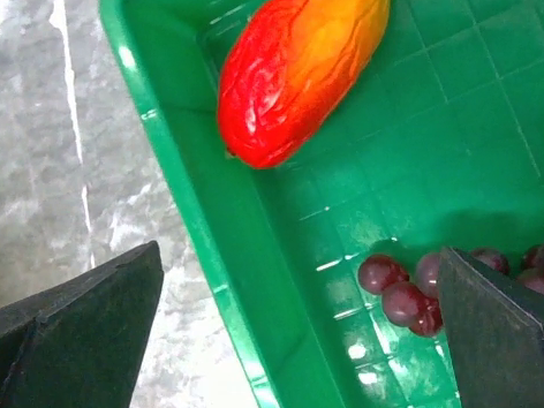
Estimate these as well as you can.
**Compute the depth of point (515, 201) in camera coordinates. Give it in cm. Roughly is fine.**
23 centimetres

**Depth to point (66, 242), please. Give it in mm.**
314 millimetres

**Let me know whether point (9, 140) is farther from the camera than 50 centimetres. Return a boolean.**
false

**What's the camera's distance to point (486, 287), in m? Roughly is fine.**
0.10 metres

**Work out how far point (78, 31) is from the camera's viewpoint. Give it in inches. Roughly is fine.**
12 inches

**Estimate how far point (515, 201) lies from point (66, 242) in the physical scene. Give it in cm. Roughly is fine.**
26 centimetres

